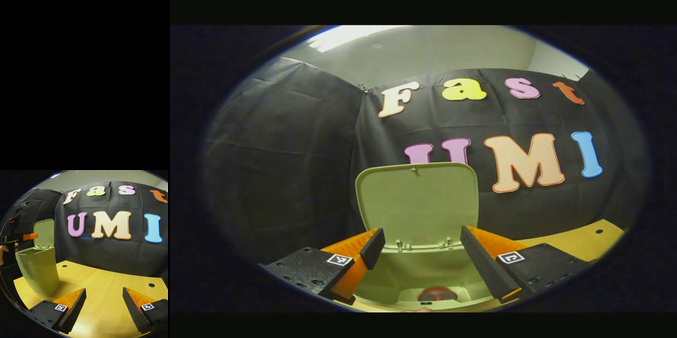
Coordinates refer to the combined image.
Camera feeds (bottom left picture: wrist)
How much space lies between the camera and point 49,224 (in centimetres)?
40.8

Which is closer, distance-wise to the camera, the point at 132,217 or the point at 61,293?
the point at 61,293

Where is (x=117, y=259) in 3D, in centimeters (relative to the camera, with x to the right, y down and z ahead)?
(28.9, 4.6, 62.3)

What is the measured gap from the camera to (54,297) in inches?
13.87

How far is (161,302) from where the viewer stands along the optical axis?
0.036m

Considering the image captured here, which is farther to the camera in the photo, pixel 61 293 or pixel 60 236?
pixel 60 236

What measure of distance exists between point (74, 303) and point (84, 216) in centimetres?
82.4

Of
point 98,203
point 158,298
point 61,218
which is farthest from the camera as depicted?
point 61,218

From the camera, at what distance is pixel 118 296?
0.327 metres

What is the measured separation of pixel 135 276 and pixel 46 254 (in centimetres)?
68.3

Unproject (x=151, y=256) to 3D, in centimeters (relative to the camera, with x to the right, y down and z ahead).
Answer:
(53.6, 0.4, 44.0)

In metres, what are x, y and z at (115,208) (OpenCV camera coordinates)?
(0.241, -0.487, 0.542)

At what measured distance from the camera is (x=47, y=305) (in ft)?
0.228

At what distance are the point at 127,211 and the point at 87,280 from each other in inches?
28.63

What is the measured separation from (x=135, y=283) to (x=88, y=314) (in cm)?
41.8

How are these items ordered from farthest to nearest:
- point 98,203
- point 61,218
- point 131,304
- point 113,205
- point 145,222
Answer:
point 61,218 > point 98,203 > point 113,205 > point 145,222 > point 131,304

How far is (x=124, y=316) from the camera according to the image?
0.184 metres

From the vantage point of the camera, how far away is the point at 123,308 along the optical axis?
9.31 inches

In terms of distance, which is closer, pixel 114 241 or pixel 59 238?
pixel 114 241

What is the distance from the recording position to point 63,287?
0.455 meters

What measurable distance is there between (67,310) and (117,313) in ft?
1.005

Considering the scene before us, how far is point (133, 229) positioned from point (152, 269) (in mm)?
425

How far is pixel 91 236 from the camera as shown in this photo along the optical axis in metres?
0.724
